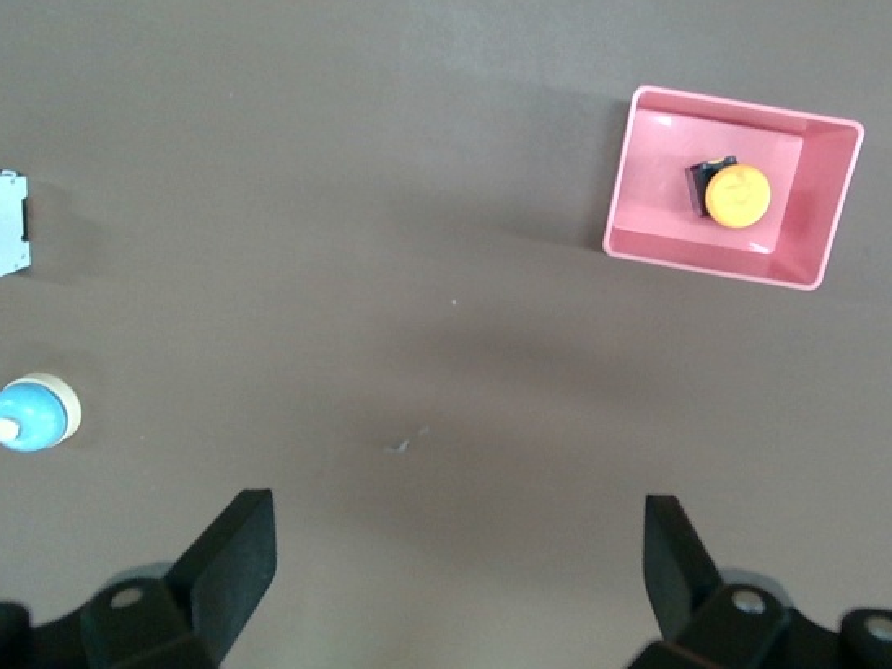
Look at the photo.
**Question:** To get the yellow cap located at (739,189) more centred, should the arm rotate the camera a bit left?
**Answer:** no

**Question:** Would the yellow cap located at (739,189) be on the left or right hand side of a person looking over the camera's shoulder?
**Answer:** right

